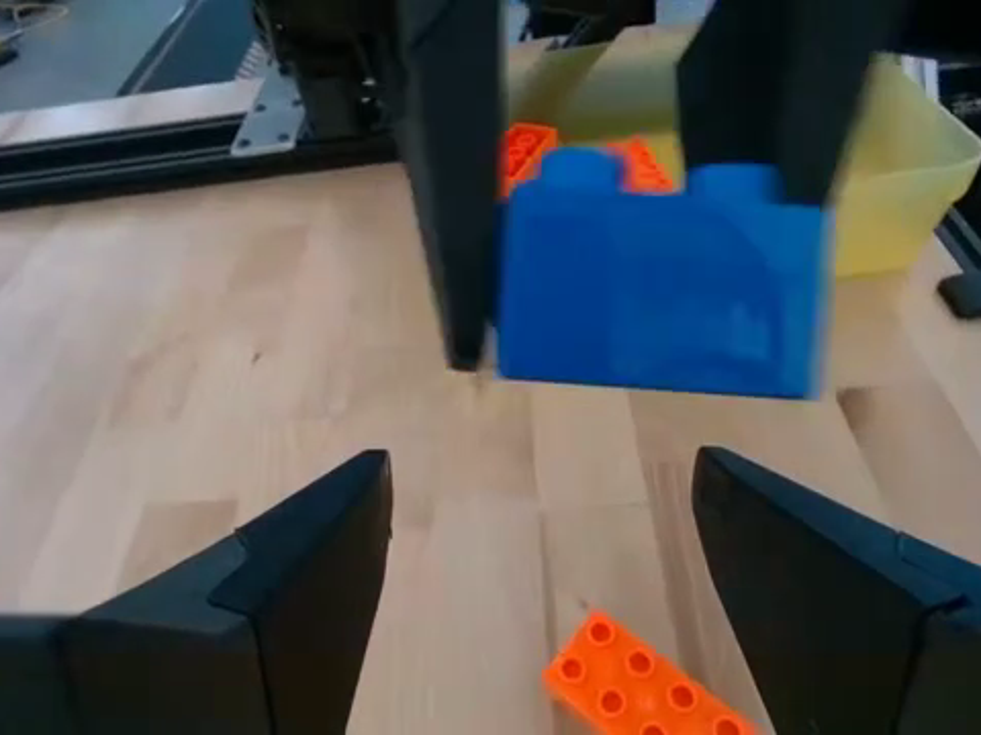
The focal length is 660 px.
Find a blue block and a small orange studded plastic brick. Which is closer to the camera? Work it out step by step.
Blue block: pixel (665, 286), depth ≈ 7.2 cm
Small orange studded plastic brick: pixel (624, 687), depth ≈ 21.7 cm
Comparison: 7.2 < 21.7
Closer to the camera: blue block
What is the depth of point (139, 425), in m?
0.348
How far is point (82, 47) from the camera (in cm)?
301.2
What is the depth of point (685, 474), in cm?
28.7
